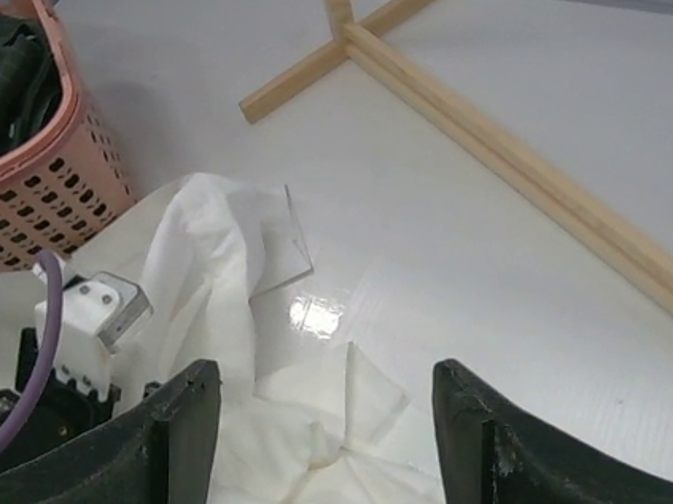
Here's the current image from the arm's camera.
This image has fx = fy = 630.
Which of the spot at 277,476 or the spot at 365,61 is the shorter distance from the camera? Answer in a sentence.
The spot at 277,476 is the nearer one.
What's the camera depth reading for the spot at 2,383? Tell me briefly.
22.2 inches, roughly.
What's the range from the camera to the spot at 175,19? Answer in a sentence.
I'd say 31.6 inches.
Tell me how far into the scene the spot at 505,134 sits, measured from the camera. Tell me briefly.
About 21.6 inches.
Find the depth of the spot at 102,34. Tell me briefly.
Estimated at 32.3 inches.
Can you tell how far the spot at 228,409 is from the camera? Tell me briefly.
Somewhere near 19.1 inches.
